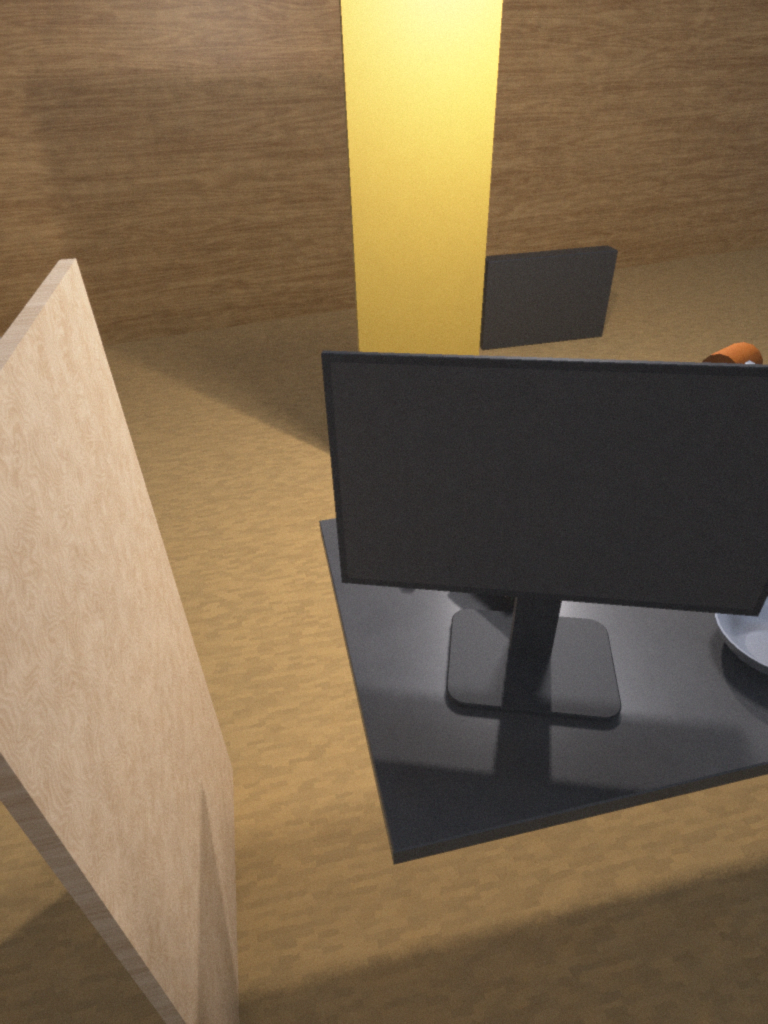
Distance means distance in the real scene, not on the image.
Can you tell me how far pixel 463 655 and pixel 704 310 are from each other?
3942mm

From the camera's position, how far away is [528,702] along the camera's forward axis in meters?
0.792

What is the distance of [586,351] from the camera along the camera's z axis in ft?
11.473

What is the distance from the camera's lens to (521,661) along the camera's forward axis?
0.844m

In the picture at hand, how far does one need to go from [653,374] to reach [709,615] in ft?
1.592

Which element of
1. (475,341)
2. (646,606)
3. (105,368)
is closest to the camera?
(646,606)

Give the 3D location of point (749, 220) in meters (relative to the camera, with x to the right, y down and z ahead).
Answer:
(2.865, -2.285, 4.910)

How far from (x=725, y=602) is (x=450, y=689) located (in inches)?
13.66

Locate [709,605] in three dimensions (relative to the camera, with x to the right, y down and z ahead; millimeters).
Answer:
(386, 111, 744)

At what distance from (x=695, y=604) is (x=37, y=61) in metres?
3.731

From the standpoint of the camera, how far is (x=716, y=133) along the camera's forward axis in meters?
4.395

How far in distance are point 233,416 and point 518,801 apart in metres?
2.569

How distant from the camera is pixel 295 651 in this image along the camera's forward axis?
5.948 feet

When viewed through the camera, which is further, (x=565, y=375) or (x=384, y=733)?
(x=384, y=733)

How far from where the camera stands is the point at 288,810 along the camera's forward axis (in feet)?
4.708

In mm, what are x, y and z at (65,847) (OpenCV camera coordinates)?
(-260, 274, 511)

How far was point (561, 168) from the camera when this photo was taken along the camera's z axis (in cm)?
414.3

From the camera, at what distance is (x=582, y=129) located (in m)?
4.047

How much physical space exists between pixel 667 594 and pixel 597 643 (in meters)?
0.154

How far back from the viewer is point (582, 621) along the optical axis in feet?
2.951

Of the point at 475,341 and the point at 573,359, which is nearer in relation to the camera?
the point at 573,359

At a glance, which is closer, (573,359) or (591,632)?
(573,359)

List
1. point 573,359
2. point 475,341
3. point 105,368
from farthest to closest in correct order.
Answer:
point 475,341 → point 105,368 → point 573,359
